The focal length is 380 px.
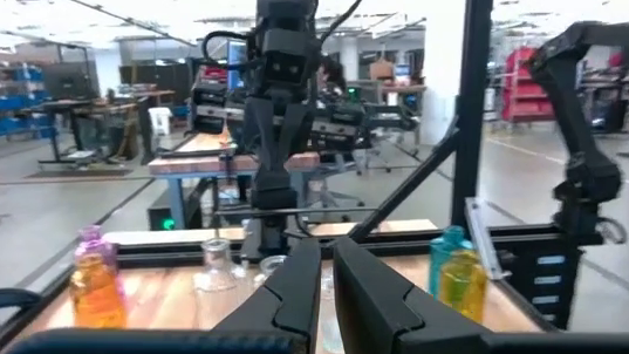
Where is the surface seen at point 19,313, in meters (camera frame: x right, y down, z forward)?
(-0.447, 0.206, 0.540)

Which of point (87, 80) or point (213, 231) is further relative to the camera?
point (87, 80)

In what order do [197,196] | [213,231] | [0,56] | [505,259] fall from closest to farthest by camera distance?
1. [505,259]
2. [213,231]
3. [197,196]
4. [0,56]

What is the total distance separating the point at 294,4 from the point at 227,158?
1.43m

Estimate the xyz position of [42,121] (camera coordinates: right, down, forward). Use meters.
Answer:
(-4.208, -0.864, 5.644)

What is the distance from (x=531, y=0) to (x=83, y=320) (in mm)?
6005

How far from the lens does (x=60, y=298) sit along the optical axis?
1.972ft

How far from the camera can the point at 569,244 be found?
2.485 feet

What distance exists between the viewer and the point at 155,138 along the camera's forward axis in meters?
5.72

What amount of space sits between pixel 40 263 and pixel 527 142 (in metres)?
6.05

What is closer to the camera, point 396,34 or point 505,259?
point 505,259

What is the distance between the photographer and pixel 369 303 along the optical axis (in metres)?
0.07

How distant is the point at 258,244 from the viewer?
0.73 metres

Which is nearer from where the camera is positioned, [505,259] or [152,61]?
[505,259]

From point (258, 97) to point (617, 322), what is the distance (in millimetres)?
2490

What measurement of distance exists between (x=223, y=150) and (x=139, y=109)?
171.53 inches

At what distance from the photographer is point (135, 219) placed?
11.684ft

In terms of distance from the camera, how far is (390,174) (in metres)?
4.64

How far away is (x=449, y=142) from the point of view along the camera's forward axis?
2.300 ft

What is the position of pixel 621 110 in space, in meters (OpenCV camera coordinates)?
(3.927, -0.844, 5.046)

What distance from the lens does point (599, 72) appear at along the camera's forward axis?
5044 mm

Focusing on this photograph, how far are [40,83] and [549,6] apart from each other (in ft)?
23.11

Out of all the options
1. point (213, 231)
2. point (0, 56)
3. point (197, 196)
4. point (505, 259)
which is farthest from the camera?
point (0, 56)
